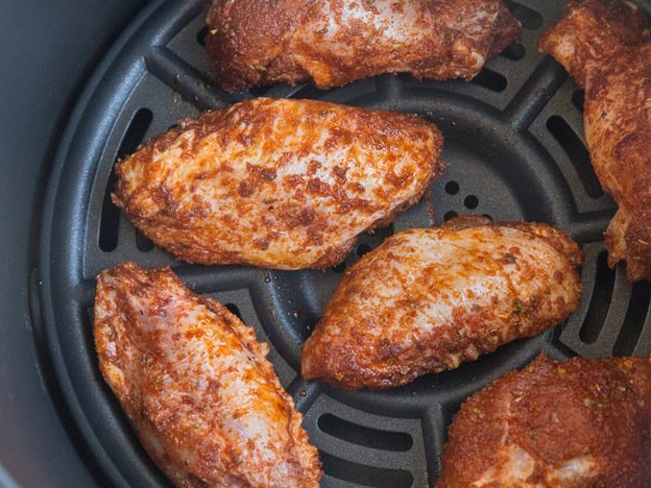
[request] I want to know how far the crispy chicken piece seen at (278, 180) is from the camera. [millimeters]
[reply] Estimated at 302 millimeters.
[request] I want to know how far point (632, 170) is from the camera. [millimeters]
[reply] Estimated at 299 millimeters.
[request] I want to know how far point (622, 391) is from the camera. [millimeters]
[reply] Estimated at 288 millimeters.
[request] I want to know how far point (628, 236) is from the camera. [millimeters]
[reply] Estimated at 302 millimeters.
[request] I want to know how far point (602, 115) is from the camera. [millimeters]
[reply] Estimated at 307 millimeters.
